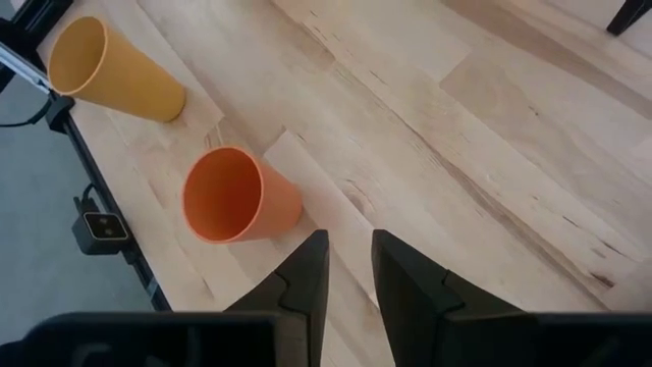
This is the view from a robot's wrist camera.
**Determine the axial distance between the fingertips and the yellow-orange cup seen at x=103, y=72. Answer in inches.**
approximately 9.6 in

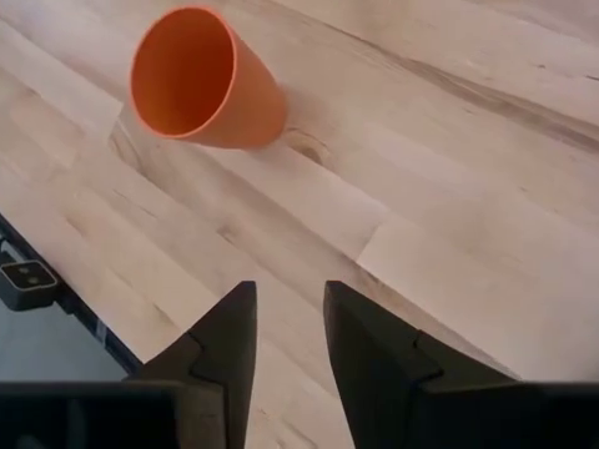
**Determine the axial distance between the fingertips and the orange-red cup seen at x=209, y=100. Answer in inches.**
approximately 9.2 in

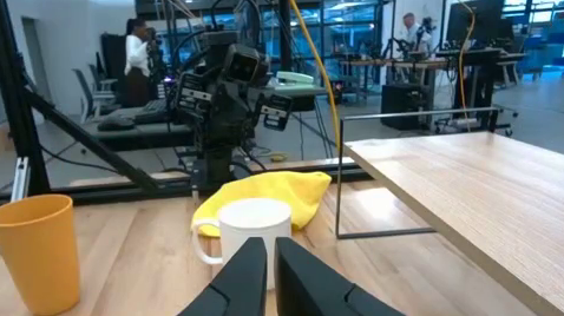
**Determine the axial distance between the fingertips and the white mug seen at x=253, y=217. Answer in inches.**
approximately 11.8 in

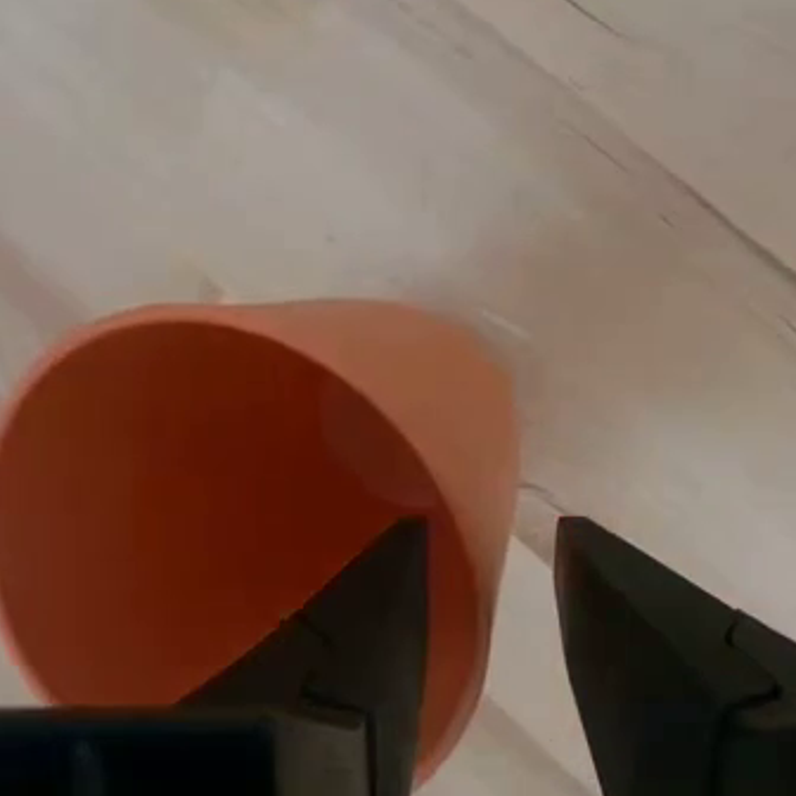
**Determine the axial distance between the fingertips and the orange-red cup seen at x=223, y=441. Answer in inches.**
approximately 2.2 in

